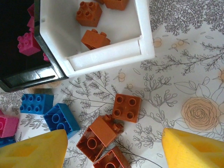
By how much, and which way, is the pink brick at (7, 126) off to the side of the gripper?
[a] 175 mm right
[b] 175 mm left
[b]
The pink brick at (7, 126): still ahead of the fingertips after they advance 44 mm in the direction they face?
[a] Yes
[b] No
[a]
